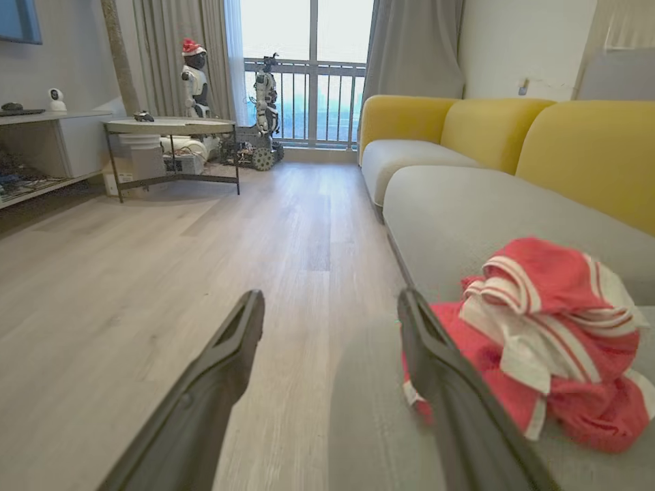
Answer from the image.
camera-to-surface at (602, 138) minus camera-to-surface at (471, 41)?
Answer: -6.1 feet
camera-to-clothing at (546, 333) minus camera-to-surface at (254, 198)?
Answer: -6.5 feet
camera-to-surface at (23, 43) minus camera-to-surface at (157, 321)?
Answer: 2.9 feet
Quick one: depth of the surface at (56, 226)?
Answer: 5.6 feet
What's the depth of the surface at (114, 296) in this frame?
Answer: 3.7 feet
